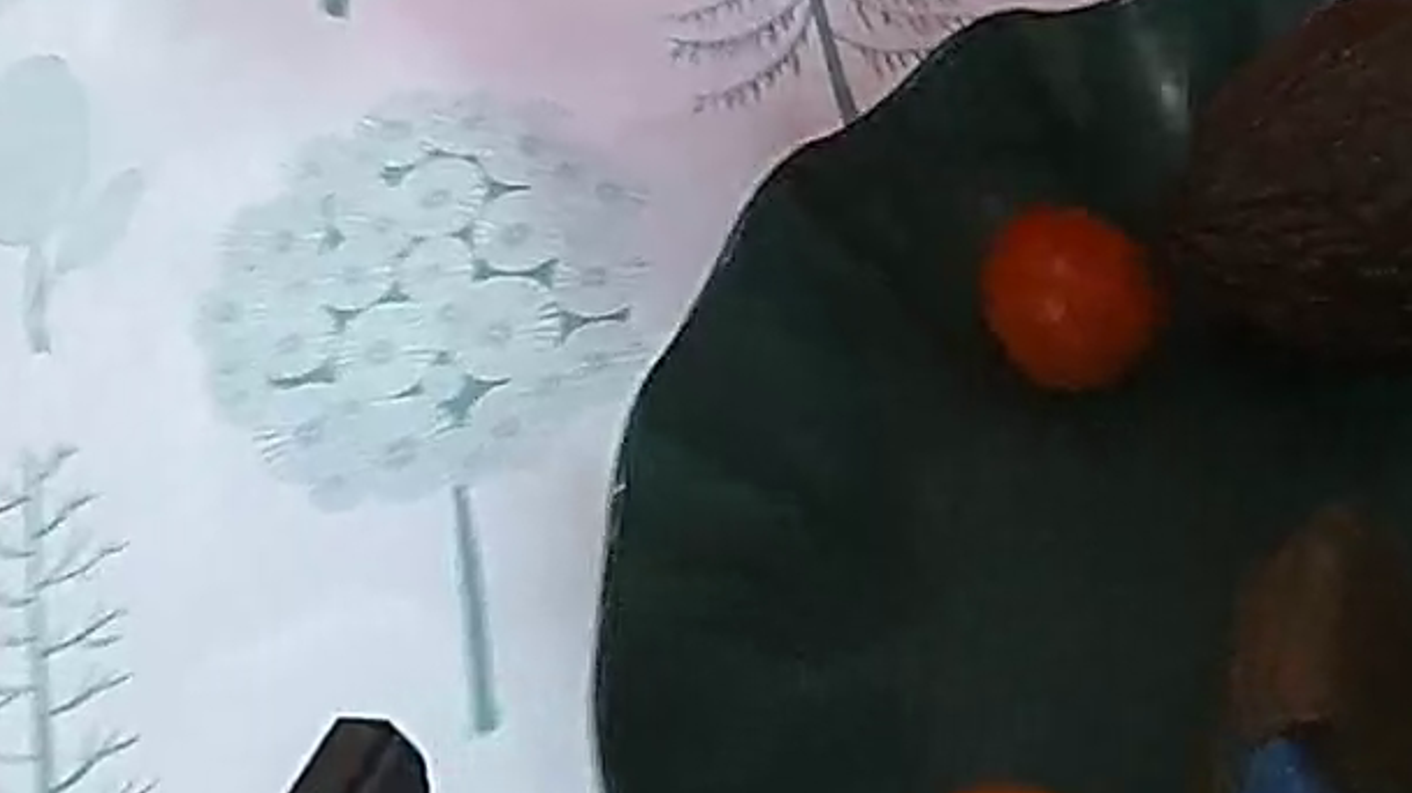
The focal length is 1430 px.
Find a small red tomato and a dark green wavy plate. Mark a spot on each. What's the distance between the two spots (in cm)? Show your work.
Small red tomato: at (1074, 302), depth ≈ 21.7 cm
Dark green wavy plate: at (900, 483), depth ≈ 22.1 cm
Difference across the image ≈ 3.9 cm
Depth difference = 22.1 − 21.7 = 0.4 cm
Straight-line distance = √(difference across the image² + depth difference²) = √(3.9² + 0.4²) = 3.9 cm
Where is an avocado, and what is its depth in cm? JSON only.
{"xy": [1387, 205], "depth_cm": 19.8}
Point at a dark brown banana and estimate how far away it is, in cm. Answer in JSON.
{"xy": [1341, 668], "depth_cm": 17.8}
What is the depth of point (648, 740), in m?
0.190
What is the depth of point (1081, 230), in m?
0.221
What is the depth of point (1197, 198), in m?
0.211
